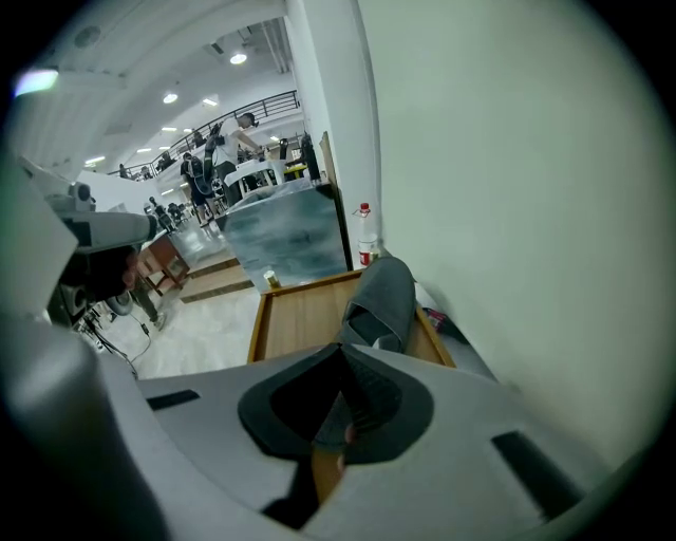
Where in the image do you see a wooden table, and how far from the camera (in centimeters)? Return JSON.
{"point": [302, 317], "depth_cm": 28.2}
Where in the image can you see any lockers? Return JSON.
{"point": null}
